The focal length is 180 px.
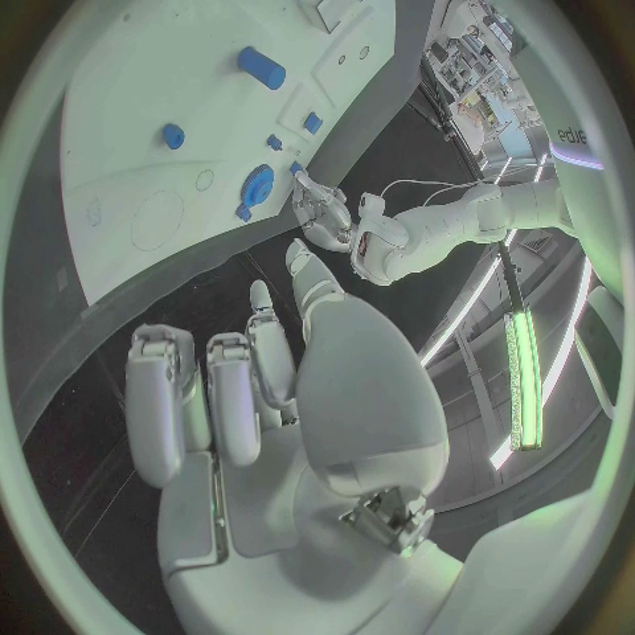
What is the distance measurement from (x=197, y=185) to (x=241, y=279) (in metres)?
0.786

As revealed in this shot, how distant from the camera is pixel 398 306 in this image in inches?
43.93

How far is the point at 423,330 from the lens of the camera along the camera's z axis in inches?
45.70

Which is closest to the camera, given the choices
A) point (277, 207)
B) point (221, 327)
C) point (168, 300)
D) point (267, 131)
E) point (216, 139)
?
point (216, 139)

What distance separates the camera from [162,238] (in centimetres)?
15.5

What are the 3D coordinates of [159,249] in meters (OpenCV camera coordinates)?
(-0.182, -0.066, 0.161)

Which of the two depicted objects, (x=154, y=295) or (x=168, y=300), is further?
(x=168, y=300)

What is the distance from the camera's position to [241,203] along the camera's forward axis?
25.2 cm

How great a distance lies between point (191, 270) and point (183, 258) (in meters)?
0.045

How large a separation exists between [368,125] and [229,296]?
80.7 centimetres

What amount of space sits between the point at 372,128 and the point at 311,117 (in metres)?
0.387

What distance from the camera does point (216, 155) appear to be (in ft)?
0.461

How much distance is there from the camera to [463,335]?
6.704ft

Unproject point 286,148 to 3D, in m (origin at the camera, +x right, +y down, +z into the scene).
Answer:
(-0.040, -0.217, 0.236)

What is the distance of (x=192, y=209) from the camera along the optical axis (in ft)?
0.562

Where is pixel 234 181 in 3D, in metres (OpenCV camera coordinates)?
(-0.104, -0.147, 0.202)

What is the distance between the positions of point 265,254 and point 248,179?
78.2 centimetres

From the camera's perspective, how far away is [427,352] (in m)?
2.006

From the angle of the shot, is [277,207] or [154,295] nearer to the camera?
[154,295]

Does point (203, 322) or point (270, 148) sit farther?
point (203, 322)

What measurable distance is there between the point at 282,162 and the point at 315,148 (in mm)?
99

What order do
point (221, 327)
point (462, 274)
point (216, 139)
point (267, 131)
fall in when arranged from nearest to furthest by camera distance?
1. point (216, 139)
2. point (267, 131)
3. point (221, 327)
4. point (462, 274)

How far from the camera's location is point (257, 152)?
0.193 metres
